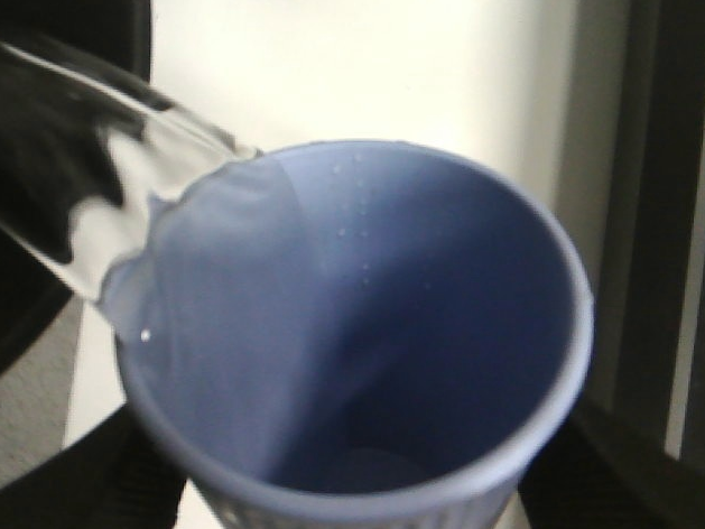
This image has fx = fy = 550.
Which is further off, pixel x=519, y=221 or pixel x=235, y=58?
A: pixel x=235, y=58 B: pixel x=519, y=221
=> A
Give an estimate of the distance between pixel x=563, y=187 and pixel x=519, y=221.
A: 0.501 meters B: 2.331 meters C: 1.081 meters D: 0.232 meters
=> D
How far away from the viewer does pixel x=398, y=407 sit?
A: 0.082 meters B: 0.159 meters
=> B
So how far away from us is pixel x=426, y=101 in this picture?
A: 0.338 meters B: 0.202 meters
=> A
